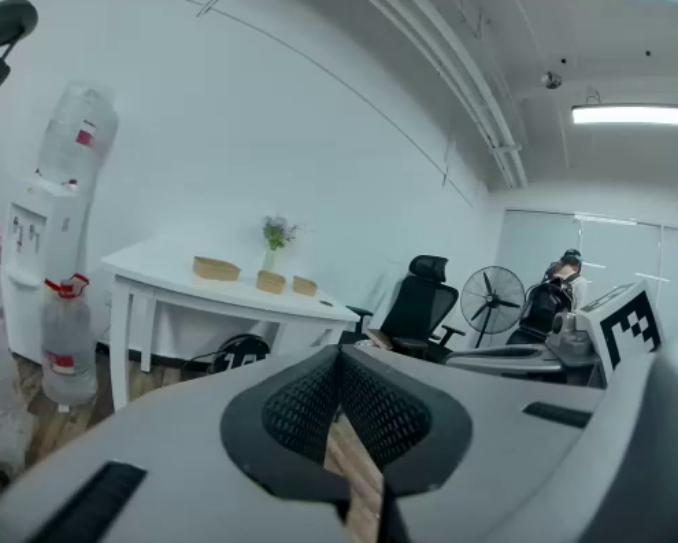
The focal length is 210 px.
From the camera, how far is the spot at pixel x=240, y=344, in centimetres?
Looks like 102.3 cm.
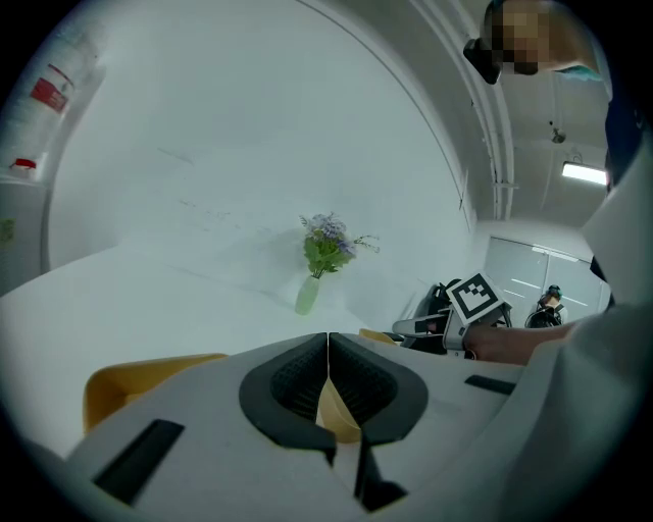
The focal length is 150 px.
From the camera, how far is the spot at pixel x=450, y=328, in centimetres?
Looks like 16.8 cm.
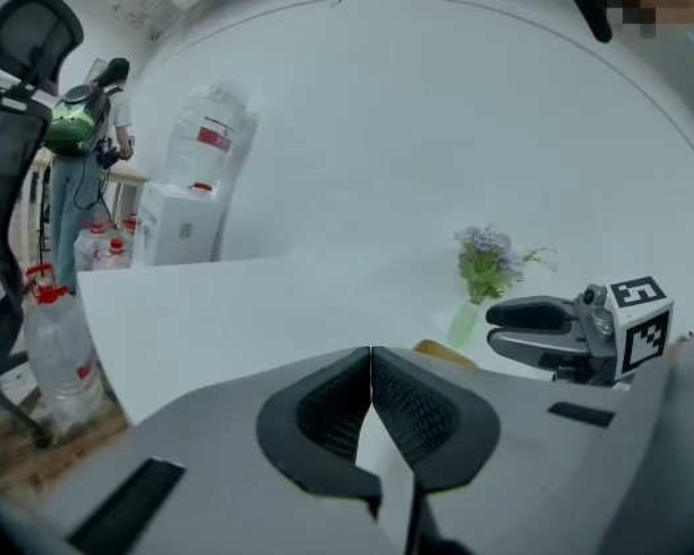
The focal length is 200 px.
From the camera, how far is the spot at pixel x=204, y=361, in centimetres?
Looks like 21.0 cm.
